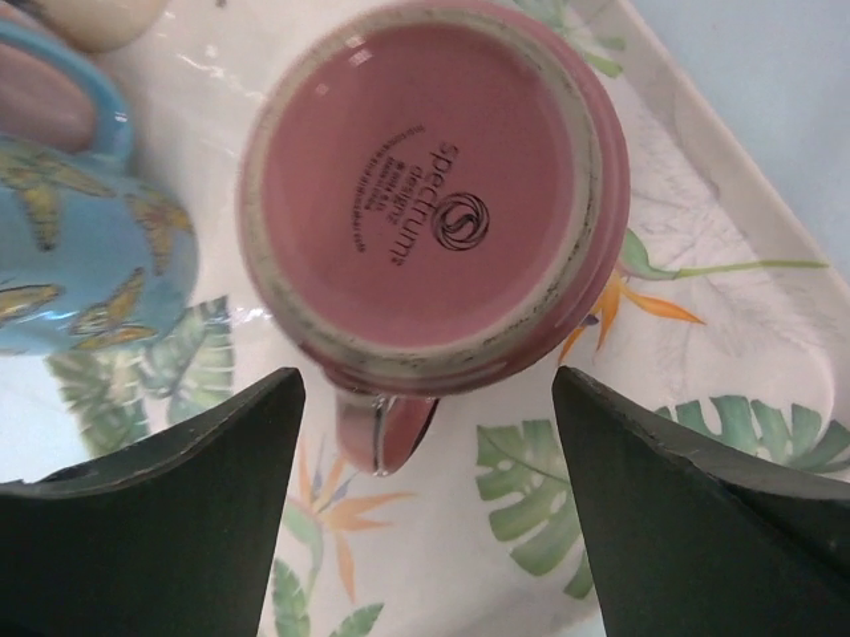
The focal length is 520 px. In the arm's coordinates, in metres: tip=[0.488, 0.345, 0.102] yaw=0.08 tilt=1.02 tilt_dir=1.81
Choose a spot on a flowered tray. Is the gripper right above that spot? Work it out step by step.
Flowered tray: at (721, 312)
Where the gripper would land: (426, 380)
Gap right in the picture ≈ 0.098 m
Gap up in the picture ≈ 0.025 m
Picture right, in the arm's axes = (cos(yaw), sin(yaw)) = (cos(0.08), sin(0.08)) = (0.997, 0.080)
Picture up, in the arm's axes = (-sin(yaw), cos(yaw)) = (-0.080, 0.997)
Move = gap right × picture right + gap up × picture up = 0.098 × (0.997, 0.080) + 0.025 × (-0.080, 0.997) = (0.096, 0.033) m
Goal = tip + move = (0.488, 0.345) + (0.096, 0.033) = (0.584, 0.378) m
Distance to move = √(0.096² + 0.033²) = 0.102 m
Lined up (within 0.02 m)? 0.102 ≥ 0.02, so no
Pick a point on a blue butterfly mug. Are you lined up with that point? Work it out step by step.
Blue butterfly mug: at (98, 248)
Where the gripper would land: (426, 380)
Gap right in the picture ≈ -0.124 m
Gap up in the picture ≈ 0.049 m
Picture right, in the arm's axes = (cos(yaw), sin(yaw)) = (cos(0.08), sin(0.08)) = (0.997, 0.080)
Picture up, in the arm's axes = (-sin(yaw), cos(yaw)) = (-0.080, 0.997)
Move = gap right × picture right + gap up × picture up = -0.124 × (0.997, 0.080) + 0.049 × (-0.080, 0.997) = (-0.128, 0.039) m
Goal = tip + move = (0.488, 0.345) + (-0.128, 0.039) = (0.360, 0.384) m
Distance to move = √((-0.128)² + 0.039²) = 0.134 m
Lined up (within 0.02 m)? 0.134 ≥ 0.02, so no
